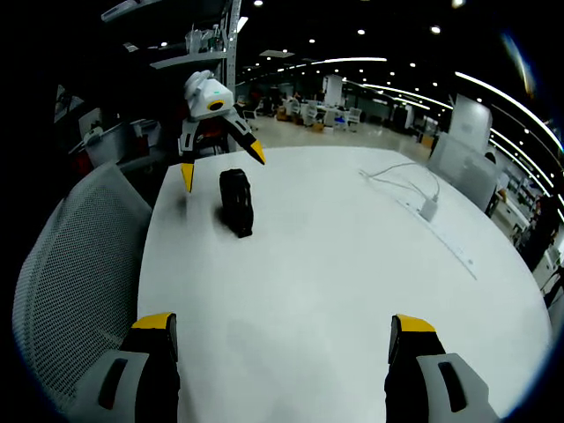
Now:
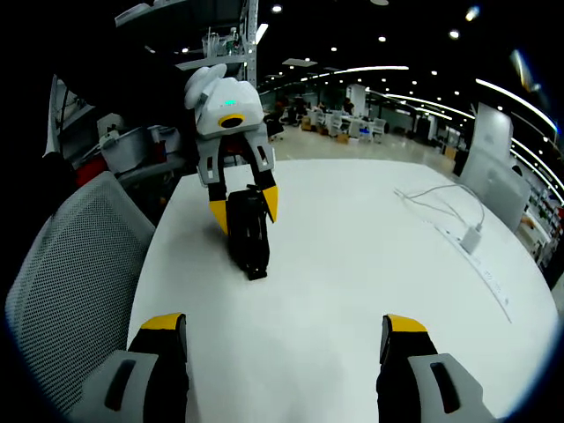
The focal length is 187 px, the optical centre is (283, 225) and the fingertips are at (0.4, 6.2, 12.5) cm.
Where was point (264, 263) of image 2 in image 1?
[250, 223]
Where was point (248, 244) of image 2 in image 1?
[237, 208]
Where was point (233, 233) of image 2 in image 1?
[225, 202]
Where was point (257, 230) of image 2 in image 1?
[244, 198]
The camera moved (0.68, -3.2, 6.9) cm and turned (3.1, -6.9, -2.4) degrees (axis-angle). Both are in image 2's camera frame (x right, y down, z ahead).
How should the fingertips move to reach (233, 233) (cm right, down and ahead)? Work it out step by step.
Same point in image 1: (225, 202)
Lens distortion: too large to triangulate
Depth ≈ 22.3 cm
Right of the camera ≈ -6.1 cm
Down from the camera ≈ 1.1 cm
From the fingertips = (right, down, depth) − fingertips = (-6.1, 1.1, 22.3) − (0.4, 6.2, 12.5) = (-6.5, -5.1, 9.8) cm
Would closing now pinch that exact spot? no
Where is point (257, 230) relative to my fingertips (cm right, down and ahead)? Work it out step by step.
Same point in image 1: (244, 198)
Lens distortion: small
Corrected for the turn = (244, 198) rotated by (-3.1, 6.9, 2.4) degrees = (268, 208)
Disparity in y = 208 − 230 = -22 px
Pixels from centre = 208 − 225 = -17 px
Depth = (focal length × move down − pixels from centre × move ahead) ÷ disparity = (187 × (-3.2) − (-17) × 6.9) ÷ (-22) = (-598.4 − (-117.3)) ÷ (-22) = -481.1 ÷ (-22) = 21.9 cm
Right of the camera = (x − centre x) × depth ÷ focal length = (257 − 283) × 21.9 ÷ 187 = -3.0 cm
Down from the camera = (y − centre y) × depth ÷ focal length = (230 − 225) × 21.9 ÷ 187 = 0.6 cm
From the fingertips = (right, down, depth) − fingertips = (-3.0, 0.6, 21.9) − (0.4, 6.2, 12.5) = (-3.4, -5.6, 9.4) cm
Would closing now pinch that exact spot? no
